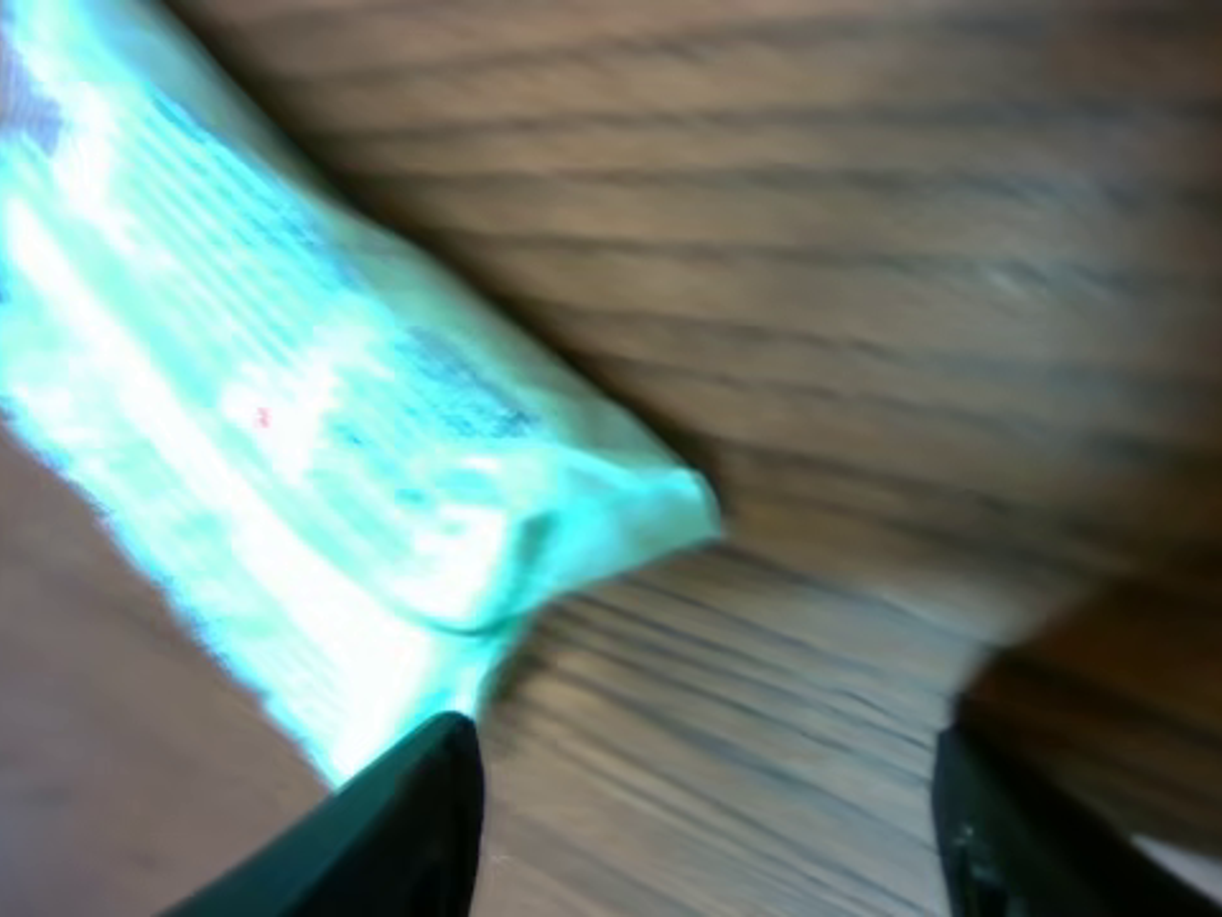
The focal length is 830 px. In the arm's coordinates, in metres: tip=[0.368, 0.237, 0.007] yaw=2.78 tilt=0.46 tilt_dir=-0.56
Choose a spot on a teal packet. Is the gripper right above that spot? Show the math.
Teal packet: at (355, 469)
Where the gripper would land: (760, 692)
Gap right in the image: about -0.044 m
Gap up in the image: about 0.029 m
Image right, in the arm's axes = (cos(yaw), sin(yaw)) = (cos(2.78), sin(2.78)) = (-0.935, 0.354)
Image up, in the arm's axes = (-sin(yaw), cos(yaw)) = (-0.354, -0.935)
Move = gap right * image right + gap up * image up = -0.044 * (-0.935, 0.354) + 0.029 * (-0.354, -0.935) = (0.031, -0.043) m
Target = tip + move = (0.368, 0.237) + (0.031, -0.043) = (0.399, 0.194) m
Distance to move = sqrt(0.031^2 + (-0.043)^2) = 0.053 m
Lined up (within 0.02 m)? 0.053 >= 0.02, so no
